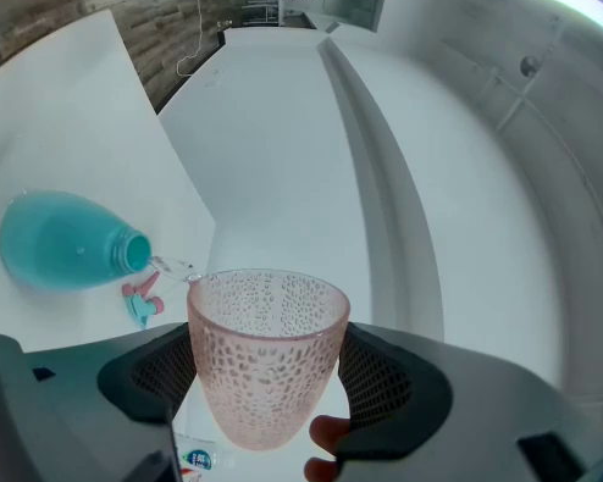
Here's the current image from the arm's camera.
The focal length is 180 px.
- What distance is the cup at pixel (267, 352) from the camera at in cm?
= 5.1
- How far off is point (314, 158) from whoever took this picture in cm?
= 86.5
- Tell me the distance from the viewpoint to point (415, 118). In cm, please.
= 91.9
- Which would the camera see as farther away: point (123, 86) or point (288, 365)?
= point (123, 86)
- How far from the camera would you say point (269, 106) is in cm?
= 102.0
